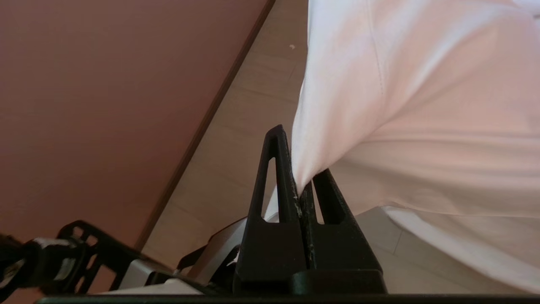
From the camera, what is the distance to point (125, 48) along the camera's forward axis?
80.7 cm

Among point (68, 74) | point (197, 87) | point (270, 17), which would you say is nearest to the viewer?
point (68, 74)

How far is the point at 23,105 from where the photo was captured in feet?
2.12

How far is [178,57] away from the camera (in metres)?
0.97

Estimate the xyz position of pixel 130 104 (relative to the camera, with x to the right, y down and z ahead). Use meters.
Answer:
(-0.457, -0.157, 0.879)

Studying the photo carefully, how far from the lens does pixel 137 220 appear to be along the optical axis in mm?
1067

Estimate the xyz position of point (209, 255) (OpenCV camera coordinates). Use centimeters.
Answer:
(-19.1, 31.3, 83.4)

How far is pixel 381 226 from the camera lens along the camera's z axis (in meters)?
0.90

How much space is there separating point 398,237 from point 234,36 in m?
1.00

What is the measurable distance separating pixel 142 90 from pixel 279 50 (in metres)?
0.63

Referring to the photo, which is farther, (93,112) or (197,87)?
(197,87)

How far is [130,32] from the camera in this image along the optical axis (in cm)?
80.4

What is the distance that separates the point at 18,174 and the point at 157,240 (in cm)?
62.1

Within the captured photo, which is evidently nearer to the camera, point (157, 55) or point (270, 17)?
point (157, 55)

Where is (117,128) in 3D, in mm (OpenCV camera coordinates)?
(-495, -81, 867)

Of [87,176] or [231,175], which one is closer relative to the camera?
[87,176]

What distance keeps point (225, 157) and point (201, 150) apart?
133 mm

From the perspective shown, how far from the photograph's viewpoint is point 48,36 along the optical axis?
2.118 feet

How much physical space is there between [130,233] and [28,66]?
67.1cm

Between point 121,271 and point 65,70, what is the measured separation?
20.84 inches

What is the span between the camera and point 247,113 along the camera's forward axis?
1.21m

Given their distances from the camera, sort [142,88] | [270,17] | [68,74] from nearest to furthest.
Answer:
[68,74], [142,88], [270,17]

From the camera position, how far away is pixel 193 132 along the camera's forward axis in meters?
1.16
